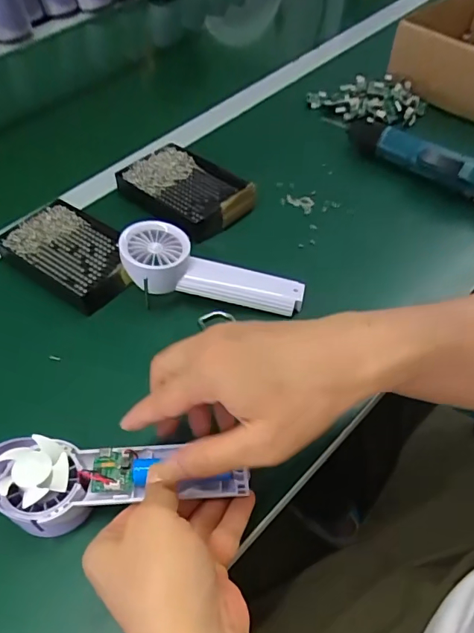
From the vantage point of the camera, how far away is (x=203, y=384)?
0.854ft

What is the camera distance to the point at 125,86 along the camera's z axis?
3.856 feet

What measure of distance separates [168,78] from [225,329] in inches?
45.38

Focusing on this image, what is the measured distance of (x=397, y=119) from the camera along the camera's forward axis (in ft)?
2.257

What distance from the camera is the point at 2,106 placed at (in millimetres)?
957

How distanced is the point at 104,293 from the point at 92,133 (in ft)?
2.691

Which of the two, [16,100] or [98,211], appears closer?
[98,211]

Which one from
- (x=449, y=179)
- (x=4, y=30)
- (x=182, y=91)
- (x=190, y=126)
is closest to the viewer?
(x=449, y=179)

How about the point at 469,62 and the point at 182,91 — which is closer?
the point at 469,62

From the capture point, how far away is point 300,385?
0.246 metres

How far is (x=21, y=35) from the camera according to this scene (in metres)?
0.912

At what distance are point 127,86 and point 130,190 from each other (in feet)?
2.374

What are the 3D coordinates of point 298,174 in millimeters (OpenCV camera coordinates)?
(71, -154, 605)

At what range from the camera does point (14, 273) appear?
47.8 centimetres

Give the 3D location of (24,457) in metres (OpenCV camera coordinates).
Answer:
(-0.142, 0.095, 0.284)

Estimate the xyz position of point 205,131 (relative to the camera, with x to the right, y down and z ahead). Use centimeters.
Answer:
(-4.6, -23.1, 69.7)

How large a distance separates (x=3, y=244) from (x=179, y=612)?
423mm

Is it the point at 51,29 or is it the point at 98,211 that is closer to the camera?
the point at 98,211

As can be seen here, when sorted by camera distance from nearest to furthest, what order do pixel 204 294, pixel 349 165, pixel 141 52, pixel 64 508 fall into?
pixel 64 508 → pixel 204 294 → pixel 349 165 → pixel 141 52

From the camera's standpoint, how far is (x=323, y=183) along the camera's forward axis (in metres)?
0.588

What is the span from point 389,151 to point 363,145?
5.1 cm

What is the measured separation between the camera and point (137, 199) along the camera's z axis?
0.567 m

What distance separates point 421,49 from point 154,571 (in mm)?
715
